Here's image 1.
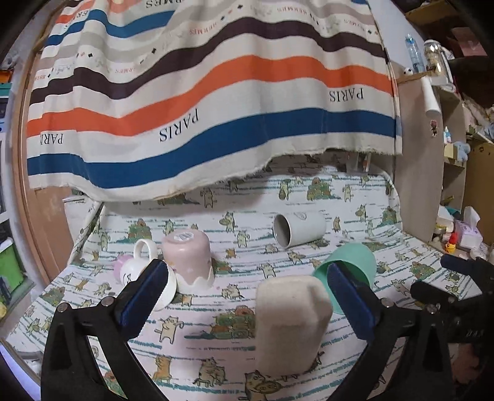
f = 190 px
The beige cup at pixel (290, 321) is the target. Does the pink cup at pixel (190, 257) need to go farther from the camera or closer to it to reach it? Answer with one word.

Closer

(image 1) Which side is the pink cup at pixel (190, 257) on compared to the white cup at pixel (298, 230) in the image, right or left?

Left

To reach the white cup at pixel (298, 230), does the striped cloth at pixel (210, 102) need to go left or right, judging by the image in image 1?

Right

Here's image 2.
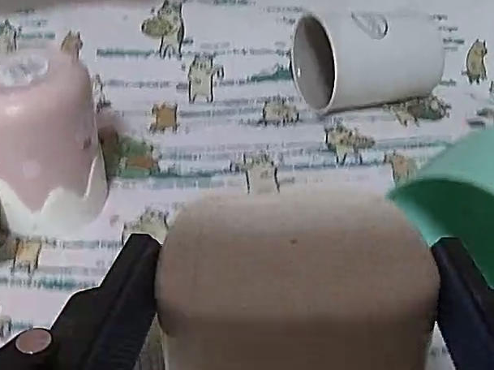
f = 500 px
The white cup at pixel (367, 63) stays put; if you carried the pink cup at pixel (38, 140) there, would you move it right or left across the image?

Right

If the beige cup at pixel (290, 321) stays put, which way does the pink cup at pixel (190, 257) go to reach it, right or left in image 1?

Right

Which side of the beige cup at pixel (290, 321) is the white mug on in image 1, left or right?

Left

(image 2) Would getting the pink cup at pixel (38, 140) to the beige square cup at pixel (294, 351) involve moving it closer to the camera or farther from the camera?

Closer

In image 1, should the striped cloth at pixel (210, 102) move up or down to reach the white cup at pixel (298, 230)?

Down

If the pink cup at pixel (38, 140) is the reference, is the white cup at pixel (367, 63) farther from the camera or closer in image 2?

Farther

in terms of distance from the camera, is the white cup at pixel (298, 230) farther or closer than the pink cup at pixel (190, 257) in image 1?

Farther

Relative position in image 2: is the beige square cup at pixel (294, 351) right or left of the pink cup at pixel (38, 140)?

Right

